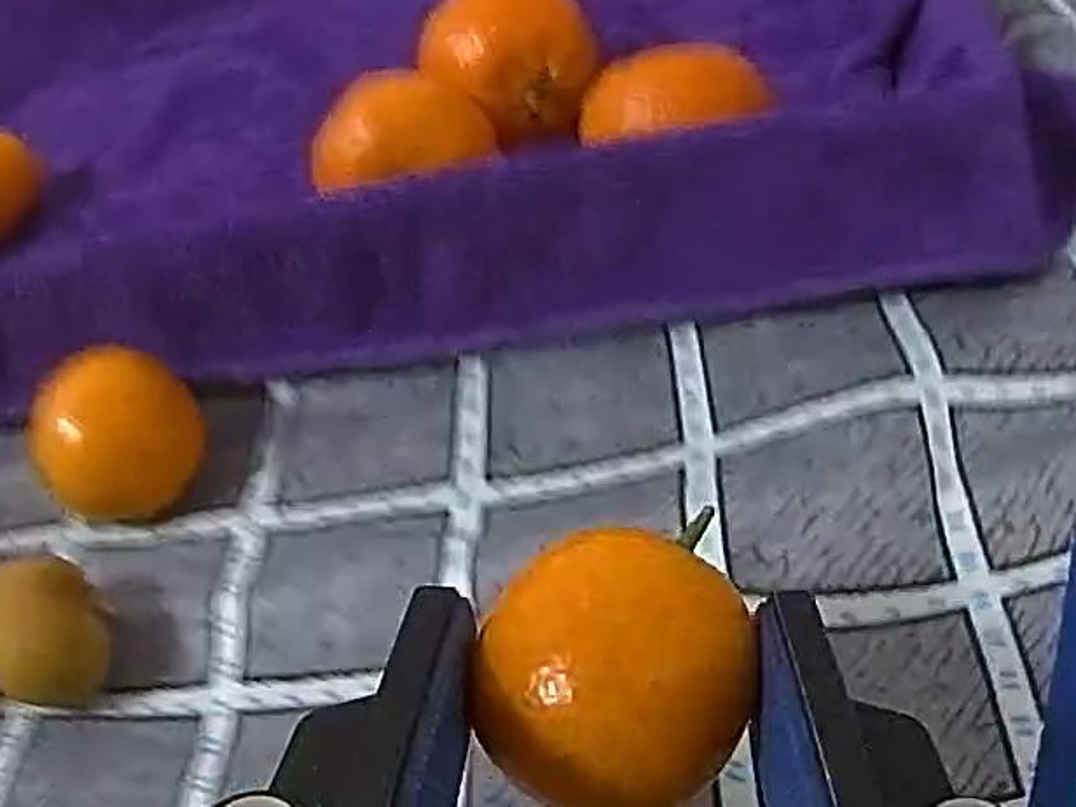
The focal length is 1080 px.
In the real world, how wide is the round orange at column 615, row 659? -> 2.9 centimetres
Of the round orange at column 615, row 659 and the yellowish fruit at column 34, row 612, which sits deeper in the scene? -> the yellowish fruit
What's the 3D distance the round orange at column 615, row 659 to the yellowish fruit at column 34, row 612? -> 11.5 centimetres
